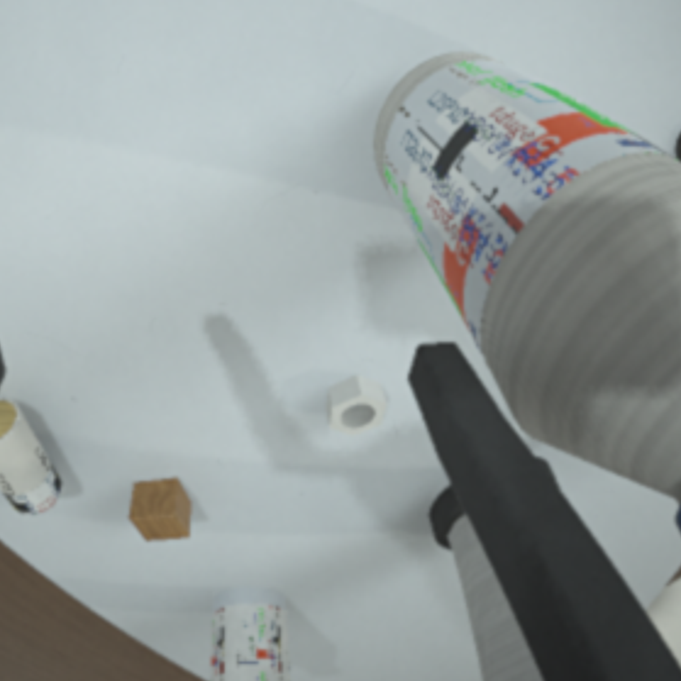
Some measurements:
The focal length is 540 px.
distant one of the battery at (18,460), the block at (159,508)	The block
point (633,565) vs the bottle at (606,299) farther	Point (633,565)
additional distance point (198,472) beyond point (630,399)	0.206 m
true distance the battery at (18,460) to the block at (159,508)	0.081 m
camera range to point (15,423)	0.221 m
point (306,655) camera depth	0.548 m
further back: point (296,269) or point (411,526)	Point (411,526)
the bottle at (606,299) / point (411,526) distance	0.312 m
